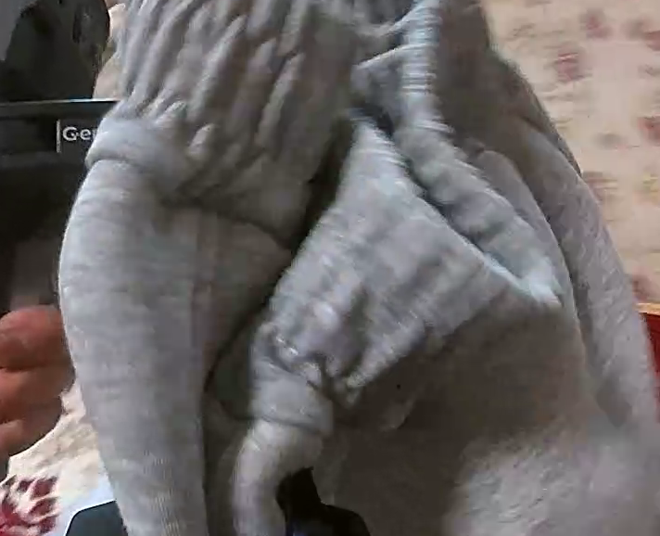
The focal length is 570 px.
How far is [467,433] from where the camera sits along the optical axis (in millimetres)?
112

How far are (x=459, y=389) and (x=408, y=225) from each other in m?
0.034

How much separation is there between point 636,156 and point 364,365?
0.452m

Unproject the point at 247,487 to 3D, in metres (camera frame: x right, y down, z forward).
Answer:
(-0.013, 0.036, 0.089)

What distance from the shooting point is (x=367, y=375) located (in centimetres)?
9.6

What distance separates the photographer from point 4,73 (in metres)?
0.160

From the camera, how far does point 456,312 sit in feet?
0.306

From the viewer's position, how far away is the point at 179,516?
0.266 feet

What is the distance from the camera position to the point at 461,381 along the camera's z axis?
0.104 metres

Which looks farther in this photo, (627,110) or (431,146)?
(627,110)

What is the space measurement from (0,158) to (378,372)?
0.113 m

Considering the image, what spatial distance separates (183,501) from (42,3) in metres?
0.174

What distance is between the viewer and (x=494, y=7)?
1.671 ft

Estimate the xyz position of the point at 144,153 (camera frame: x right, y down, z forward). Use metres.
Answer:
(-0.029, -0.019, 0.087)

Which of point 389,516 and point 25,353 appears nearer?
point 389,516

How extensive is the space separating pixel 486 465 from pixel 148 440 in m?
0.070

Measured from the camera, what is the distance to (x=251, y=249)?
0.099 meters

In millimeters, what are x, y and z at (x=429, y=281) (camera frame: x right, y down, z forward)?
(16, 2, 93)

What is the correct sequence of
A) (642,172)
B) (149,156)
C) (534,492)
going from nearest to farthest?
(149,156), (534,492), (642,172)

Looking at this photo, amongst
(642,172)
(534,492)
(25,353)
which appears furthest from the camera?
(642,172)

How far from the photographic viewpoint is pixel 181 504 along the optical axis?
0.268ft

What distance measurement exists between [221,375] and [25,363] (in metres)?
0.111
